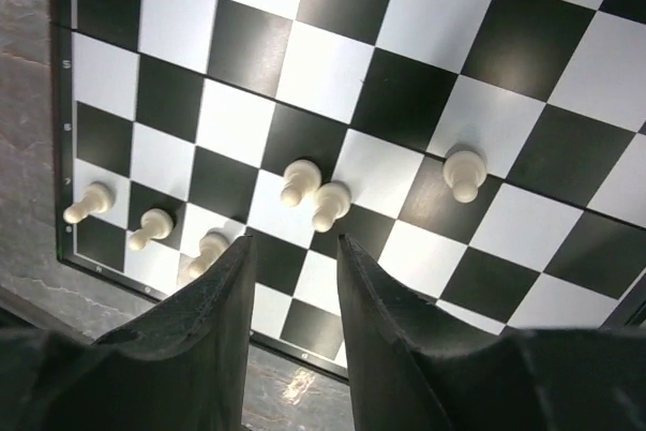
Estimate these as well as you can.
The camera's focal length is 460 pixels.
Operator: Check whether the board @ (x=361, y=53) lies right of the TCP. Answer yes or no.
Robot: Yes.
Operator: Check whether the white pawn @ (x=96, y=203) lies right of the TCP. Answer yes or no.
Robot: No.
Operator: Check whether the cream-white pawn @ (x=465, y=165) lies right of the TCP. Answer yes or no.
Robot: Yes.
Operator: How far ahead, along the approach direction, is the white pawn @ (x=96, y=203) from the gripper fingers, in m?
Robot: 0.062 metres.
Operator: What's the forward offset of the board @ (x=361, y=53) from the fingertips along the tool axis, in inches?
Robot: 2.6 inches.
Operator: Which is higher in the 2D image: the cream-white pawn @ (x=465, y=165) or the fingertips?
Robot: The cream-white pawn @ (x=465, y=165).
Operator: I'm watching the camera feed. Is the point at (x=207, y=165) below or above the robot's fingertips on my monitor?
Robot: Above.
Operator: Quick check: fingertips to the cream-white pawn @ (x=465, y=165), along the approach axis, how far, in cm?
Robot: 3.4 centimetres.
